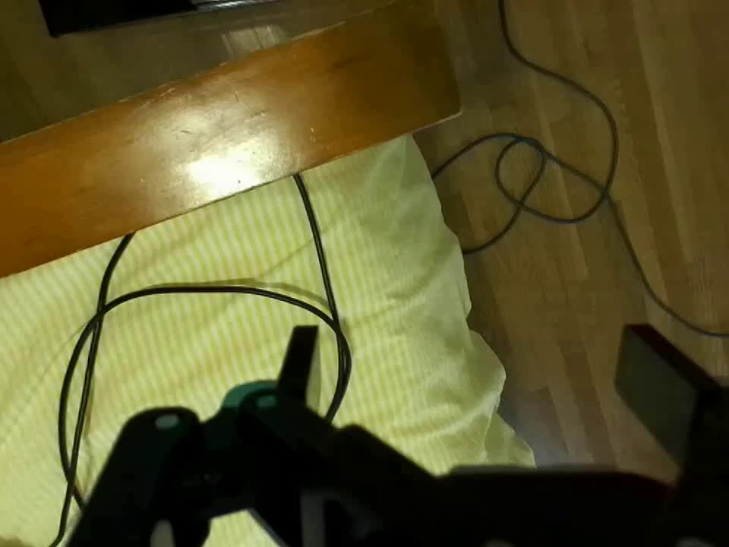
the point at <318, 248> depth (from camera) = 16.2 in
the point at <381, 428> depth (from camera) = 18.7 in
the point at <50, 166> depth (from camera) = 11.9 in
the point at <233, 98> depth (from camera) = 11.9 in
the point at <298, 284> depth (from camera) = 16.6 in
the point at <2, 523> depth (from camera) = 18.4 in
